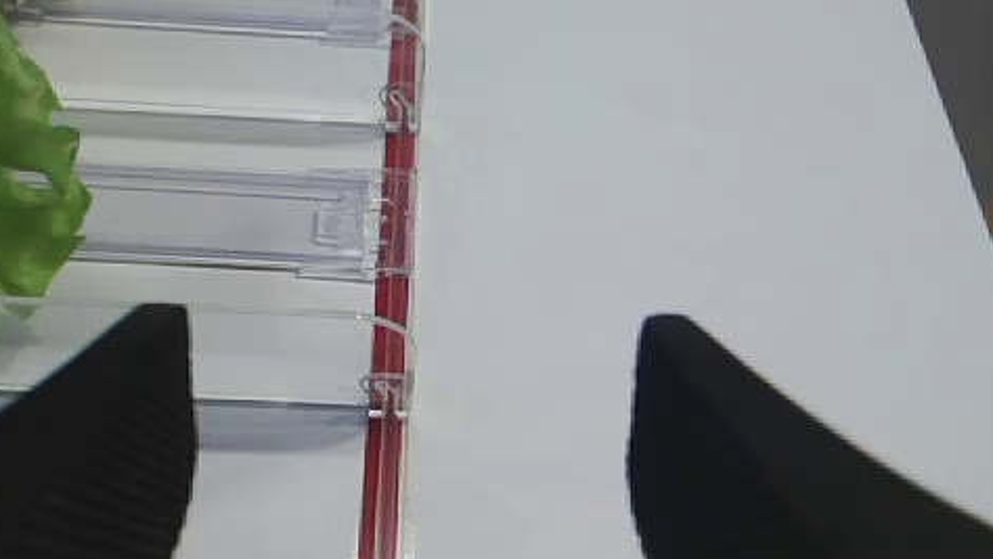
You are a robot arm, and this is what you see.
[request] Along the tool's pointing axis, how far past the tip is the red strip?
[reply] 19.8 centimeters.
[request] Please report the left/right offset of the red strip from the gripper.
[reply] Left by 0.8 centimeters.
